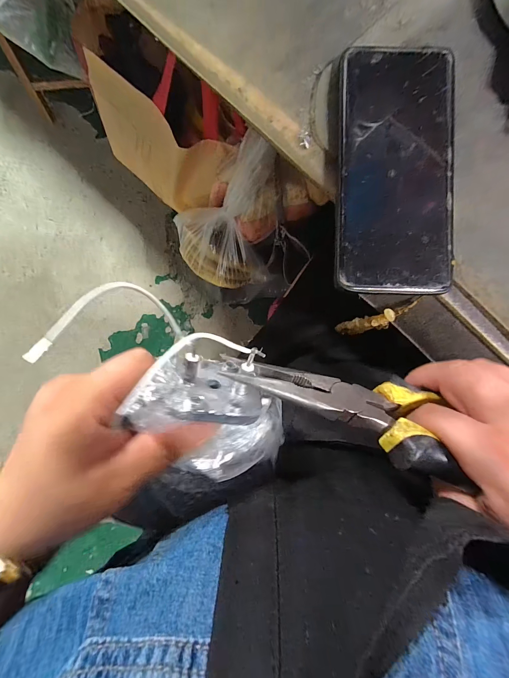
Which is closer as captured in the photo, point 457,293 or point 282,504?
point 282,504

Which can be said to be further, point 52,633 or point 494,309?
point 494,309

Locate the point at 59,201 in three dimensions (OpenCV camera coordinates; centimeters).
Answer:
(-68.5, -48.4, 101.7)

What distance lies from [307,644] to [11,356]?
1.226 m

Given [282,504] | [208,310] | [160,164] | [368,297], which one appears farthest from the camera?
[208,310]

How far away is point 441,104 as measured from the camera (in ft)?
0.639

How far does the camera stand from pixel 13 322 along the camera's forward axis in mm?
993

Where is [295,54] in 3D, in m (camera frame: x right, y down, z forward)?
(0.030, -0.207, 0.211)

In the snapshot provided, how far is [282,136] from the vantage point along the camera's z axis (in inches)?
8.25

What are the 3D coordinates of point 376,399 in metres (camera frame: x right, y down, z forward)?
(0.069, 0.035, 0.165)

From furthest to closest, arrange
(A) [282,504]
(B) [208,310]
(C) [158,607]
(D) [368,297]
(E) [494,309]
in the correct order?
1. (B) [208,310]
2. (D) [368,297]
3. (E) [494,309]
4. (A) [282,504]
5. (C) [158,607]

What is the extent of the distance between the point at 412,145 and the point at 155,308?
0.927 metres

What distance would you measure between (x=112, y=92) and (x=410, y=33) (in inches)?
15.72

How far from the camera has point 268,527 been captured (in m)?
0.137

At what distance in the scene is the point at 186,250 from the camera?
53.5 cm

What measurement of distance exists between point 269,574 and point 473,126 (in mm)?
307

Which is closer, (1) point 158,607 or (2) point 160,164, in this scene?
(1) point 158,607

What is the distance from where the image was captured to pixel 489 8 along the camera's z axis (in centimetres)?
20.7

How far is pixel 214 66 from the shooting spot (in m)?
0.211

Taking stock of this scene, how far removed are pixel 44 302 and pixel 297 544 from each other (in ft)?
3.788

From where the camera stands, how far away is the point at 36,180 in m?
1.018

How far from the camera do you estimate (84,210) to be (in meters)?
1.015

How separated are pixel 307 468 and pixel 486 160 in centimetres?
26.3
